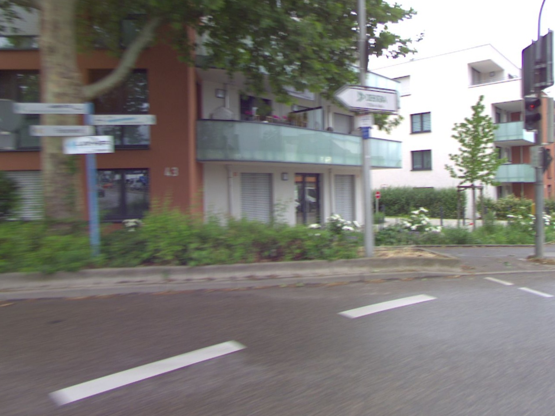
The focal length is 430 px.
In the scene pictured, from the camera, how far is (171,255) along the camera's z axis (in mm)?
6639

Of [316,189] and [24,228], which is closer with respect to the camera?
[24,228]

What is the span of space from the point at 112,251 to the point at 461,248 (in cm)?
742

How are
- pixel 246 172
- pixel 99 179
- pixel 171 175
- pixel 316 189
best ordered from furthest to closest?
pixel 316 189 → pixel 246 172 → pixel 99 179 → pixel 171 175

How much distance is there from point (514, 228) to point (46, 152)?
11856 millimetres

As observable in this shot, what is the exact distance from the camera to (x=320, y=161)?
651 inches

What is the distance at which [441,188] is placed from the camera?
107ft

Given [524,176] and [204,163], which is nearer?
[204,163]

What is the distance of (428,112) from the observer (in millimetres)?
33282

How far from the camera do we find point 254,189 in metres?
17.0

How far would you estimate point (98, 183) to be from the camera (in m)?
13.7

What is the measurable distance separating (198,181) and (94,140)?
3290 mm

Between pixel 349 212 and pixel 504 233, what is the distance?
1086 cm

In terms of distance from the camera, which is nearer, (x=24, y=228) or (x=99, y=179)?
(x=24, y=228)

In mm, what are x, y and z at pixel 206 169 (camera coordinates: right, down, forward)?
(-2486, -1304, 15213)

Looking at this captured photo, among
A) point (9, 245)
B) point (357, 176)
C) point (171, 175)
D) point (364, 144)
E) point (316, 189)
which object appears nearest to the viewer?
point (9, 245)

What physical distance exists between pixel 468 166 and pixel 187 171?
883 cm

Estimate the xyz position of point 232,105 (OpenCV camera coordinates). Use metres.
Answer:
(-1.68, -3.68, 16.00)

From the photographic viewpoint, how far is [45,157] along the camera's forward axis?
711cm

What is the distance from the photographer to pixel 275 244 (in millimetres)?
7571

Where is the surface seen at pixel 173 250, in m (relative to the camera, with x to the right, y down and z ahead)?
(-1.59, 0.62, 6.66)

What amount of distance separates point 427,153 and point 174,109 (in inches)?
1021

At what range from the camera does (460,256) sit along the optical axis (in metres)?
8.61
